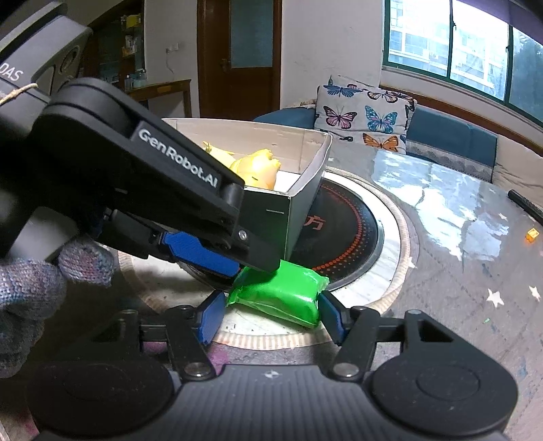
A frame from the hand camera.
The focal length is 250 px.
> Estimate the camera's range to pixel (410, 246). Answer in cm.
22.5 centimeters
> Is the distance from the camera to pixel (213, 94) smaller than the distance from the camera to pixel (411, 394)? Answer yes or no.
no
> How far is it from pixel (411, 394) over to pixel (442, 139)? Answer in cm.
185.2 centimeters
> Estimate, in the real 3D scene, the distance from pixel (410, 246) to pixel (284, 354). Answer in cm.
16.7 centimeters
> Let me know the depth of pixel (73, 257). Answer in cm.
8.1 centimeters
> Estimate the camera's range to pixel (381, 128). Answer in cm.
129.8 centimeters
